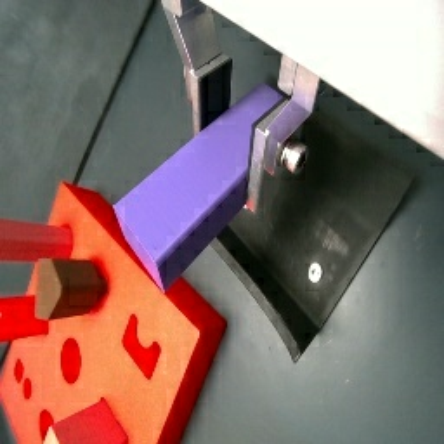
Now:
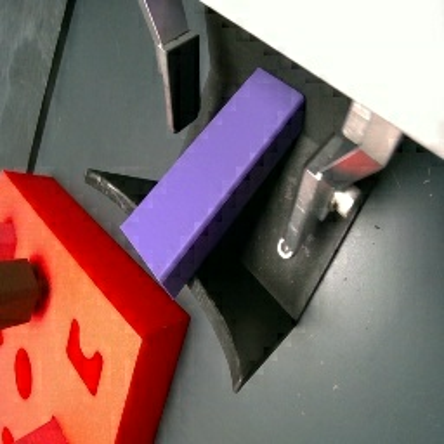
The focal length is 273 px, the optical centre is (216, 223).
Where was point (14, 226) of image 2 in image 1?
[71, 230]
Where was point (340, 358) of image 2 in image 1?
[352, 358]
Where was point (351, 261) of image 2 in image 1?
[362, 287]
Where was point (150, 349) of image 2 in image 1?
[202, 342]
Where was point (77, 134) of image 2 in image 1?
[127, 159]
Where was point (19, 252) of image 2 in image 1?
[76, 253]
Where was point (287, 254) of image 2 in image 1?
[315, 278]
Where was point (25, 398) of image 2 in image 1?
[70, 382]
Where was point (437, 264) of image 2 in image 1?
[423, 294]
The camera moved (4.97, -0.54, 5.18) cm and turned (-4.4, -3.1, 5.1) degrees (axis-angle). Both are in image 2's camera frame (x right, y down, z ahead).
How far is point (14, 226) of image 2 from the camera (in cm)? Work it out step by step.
Match in image 1: (71, 230)
Lens distortion: small
Corrected for the turn = (71, 230) rotated by (4.4, 3.1, -5.1) degrees = (90, 221)
Shift in x = 90 - 14 = 76 px
Pixels from centre = 90 - 216 = -126 px
Depth = (focal length · move right - pixels from centre · move ahead) / shift = (273 · 4.97 - (-126) · 5.18) / 76 = (1356.81 - (-652.68)) / 76 = 2009.49 / 76 = 26.4 cm
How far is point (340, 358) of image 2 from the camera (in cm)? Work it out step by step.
Match in image 1: (352, 358)
Lens distortion: small, but non-square pixels can throw off triangulation
Depth by eye ≈ 15.2 cm
